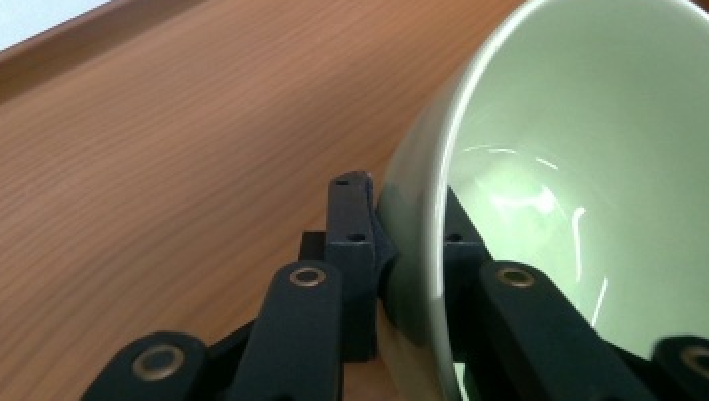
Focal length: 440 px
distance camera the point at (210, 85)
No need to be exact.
15 cm.
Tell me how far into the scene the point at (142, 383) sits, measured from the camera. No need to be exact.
5 cm.
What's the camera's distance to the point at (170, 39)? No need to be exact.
15 cm.
